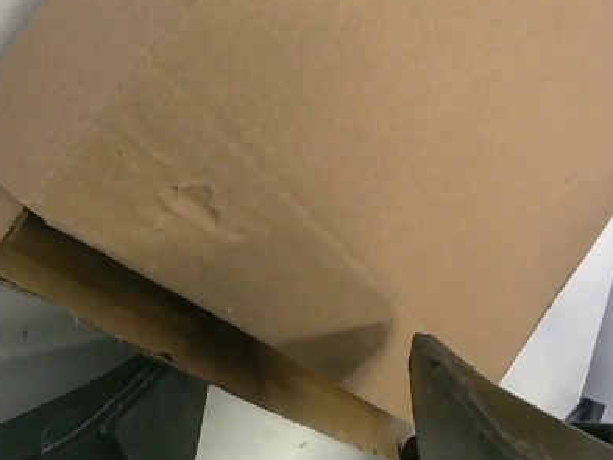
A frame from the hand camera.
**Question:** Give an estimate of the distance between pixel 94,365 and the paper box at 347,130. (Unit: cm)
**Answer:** 7.4 centimeters

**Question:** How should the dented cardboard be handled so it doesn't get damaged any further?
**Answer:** Gently, without pressing on the dent.

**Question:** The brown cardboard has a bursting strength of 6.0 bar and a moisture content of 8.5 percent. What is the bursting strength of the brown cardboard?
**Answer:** 6.0 bar

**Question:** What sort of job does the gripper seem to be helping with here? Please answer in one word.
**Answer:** Packaging

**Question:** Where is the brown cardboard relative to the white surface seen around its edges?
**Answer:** The brown cardboard is on top of the white surface.

